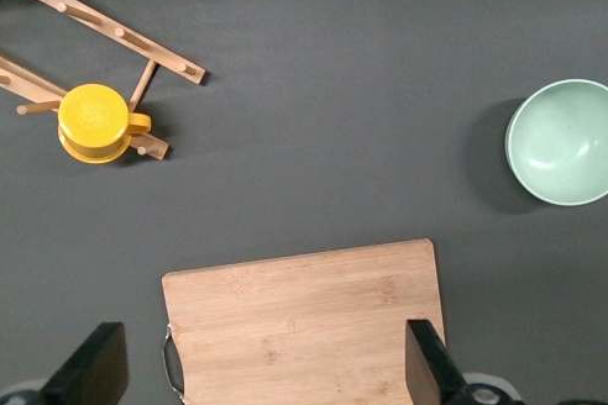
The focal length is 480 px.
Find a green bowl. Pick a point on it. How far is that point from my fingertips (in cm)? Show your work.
Where the fingertips would meet: at (267, 351), depth ≈ 16.4 cm
Green bowl: at (572, 142), depth ≈ 54.8 cm
Forward = object depth - fingertip depth = 54.8 - 16.4 = 38.4 cm
Right of the fingertips ≈ 32.7 cm
Down from the fingertips ≈ -9.5 cm
Distance = sqrt(forward^2 + right^2 + down^2) = sqrt(38.4^2 + 32.7^2 + (-9.5)^2) = 51.3 cm
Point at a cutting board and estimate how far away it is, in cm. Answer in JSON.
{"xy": [307, 343], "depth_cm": 58.6}
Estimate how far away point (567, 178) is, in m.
0.543
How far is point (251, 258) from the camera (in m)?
0.591
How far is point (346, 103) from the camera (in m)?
0.567
